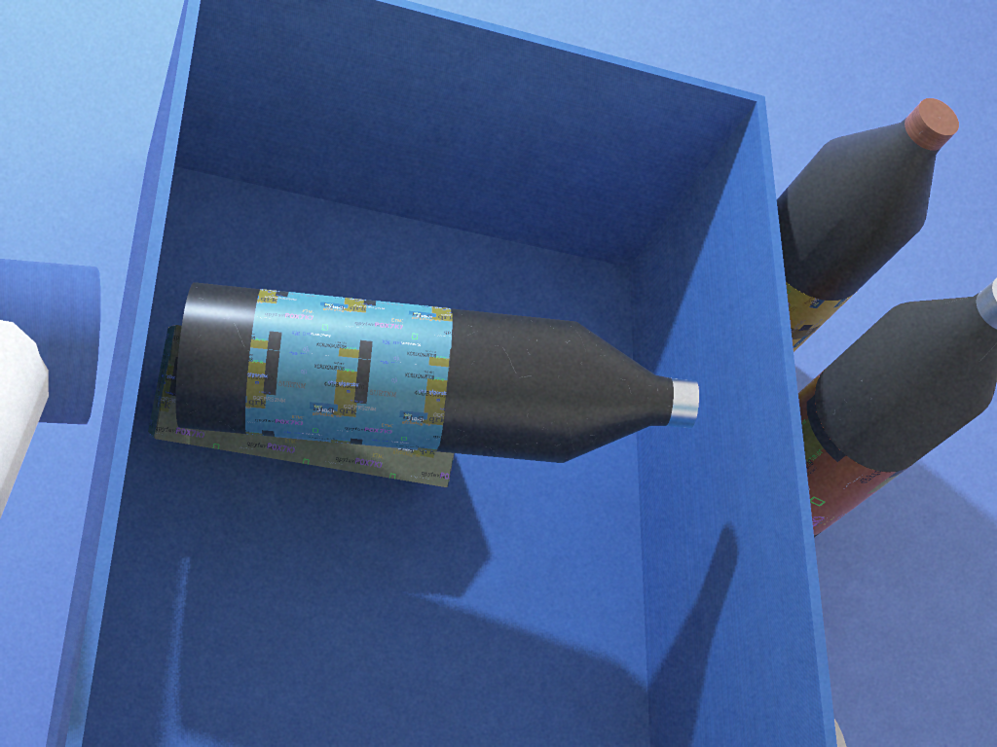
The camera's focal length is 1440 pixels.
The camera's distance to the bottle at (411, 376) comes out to 834 millimeters.
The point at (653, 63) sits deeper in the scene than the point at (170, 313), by 304 millimeters.
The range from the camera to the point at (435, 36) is 957 millimeters.
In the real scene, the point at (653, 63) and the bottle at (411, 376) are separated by 596 millimeters, point to point.
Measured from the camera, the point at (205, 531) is 946 millimeters away.
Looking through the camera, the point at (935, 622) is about 1121 millimeters away.
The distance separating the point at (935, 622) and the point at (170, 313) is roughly 627 millimeters.
